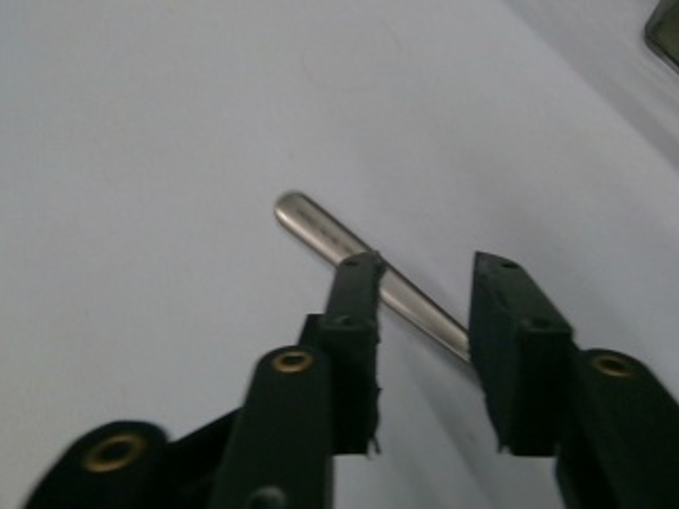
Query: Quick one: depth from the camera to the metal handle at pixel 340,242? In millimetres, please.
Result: 154 mm or so.
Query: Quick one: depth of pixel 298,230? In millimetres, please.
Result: 158 mm or so.
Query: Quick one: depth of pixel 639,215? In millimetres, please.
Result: 143 mm or so.
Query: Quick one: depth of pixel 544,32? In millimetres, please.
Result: 175 mm or so.
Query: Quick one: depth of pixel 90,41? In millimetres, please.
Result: 204 mm or so.
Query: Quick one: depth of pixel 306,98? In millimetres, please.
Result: 178 mm or so.
